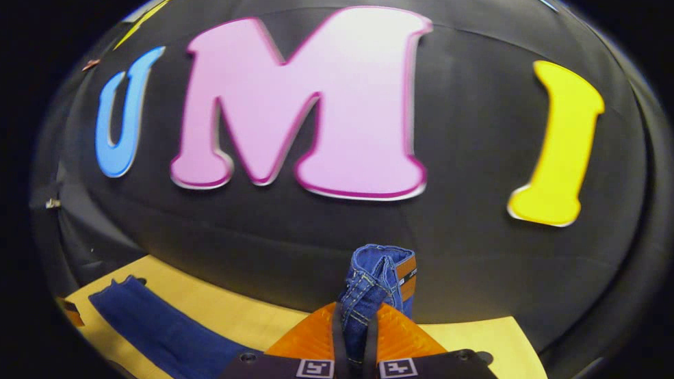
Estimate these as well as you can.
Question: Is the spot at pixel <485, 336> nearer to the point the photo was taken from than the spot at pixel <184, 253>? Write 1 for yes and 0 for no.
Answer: 1

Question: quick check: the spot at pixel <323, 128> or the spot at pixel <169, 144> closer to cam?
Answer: The spot at pixel <323, 128>.

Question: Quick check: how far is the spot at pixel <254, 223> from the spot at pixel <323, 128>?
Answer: Approx. 0.197 m.

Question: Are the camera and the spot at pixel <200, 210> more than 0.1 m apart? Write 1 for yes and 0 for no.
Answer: 1

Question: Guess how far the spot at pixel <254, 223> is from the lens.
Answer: Approx. 0.326 m.

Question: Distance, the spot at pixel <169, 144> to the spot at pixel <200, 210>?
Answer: Approx. 0.155 m.

